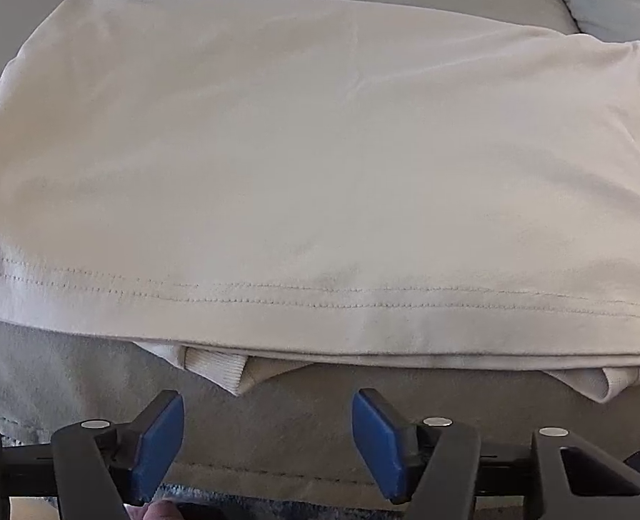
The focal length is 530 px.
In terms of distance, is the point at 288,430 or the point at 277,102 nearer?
the point at 288,430

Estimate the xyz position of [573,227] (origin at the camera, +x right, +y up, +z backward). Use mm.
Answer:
(107, 14, -205)

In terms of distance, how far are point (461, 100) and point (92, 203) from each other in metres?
0.188

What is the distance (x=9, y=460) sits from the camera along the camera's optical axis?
80 mm

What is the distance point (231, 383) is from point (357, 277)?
0.184 ft

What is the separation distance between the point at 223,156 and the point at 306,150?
0.035 metres

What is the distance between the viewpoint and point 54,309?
170mm

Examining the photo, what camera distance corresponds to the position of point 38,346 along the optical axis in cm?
17.9

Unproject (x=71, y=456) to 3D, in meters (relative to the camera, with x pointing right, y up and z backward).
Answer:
(-0.043, -0.034, -0.080)

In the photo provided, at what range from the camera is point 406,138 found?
23.5cm

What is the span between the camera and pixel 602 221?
211mm

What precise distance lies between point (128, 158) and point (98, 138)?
0.022m

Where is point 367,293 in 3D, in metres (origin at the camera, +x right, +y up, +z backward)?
(0.016, -0.011, -0.180)

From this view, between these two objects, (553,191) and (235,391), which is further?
(553,191)

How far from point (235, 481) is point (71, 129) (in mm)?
170

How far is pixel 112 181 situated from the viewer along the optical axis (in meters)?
0.202

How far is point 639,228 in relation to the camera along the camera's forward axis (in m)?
0.214

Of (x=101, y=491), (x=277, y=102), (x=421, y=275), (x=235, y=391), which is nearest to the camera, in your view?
(x=101, y=491)

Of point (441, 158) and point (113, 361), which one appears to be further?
point (441, 158)

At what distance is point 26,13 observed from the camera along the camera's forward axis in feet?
1.082

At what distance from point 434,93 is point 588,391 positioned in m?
0.167

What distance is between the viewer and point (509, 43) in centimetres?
31.6

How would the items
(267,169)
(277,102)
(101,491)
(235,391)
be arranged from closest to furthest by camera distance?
(101,491)
(235,391)
(267,169)
(277,102)
